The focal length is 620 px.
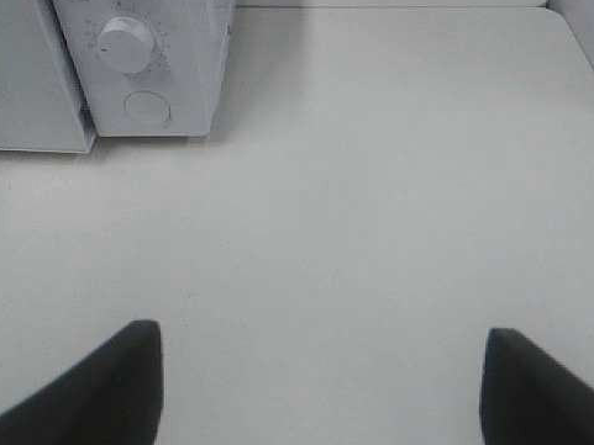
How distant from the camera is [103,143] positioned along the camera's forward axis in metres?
0.534

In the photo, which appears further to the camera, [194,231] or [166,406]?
[194,231]

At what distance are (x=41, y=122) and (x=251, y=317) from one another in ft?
0.821

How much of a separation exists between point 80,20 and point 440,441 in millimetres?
365

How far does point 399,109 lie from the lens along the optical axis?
1.814 feet

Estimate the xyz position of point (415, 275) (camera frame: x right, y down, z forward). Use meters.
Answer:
(0.082, 0.037, 0.423)

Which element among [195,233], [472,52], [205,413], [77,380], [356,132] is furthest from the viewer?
[472,52]

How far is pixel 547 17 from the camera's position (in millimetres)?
645

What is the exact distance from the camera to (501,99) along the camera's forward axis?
0.556 metres

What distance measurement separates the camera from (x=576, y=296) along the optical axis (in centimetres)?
40.7

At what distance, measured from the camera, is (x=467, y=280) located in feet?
1.376

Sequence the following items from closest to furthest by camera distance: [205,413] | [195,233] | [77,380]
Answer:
[77,380] < [205,413] < [195,233]

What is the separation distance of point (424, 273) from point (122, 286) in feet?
0.675

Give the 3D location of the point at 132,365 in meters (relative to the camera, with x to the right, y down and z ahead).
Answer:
(-0.025, 0.022, 0.096)

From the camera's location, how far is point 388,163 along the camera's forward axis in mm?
504

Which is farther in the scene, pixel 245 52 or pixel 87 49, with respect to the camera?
pixel 245 52

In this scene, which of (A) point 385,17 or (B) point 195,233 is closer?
(B) point 195,233

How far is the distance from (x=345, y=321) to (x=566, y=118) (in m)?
0.291

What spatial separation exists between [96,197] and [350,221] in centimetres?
19.7

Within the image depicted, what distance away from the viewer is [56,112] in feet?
1.653

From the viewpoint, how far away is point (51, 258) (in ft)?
1.472

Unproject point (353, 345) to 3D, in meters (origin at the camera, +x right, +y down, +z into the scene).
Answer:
(0.036, 0.077, 0.388)

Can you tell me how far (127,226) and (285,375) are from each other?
17.4 centimetres
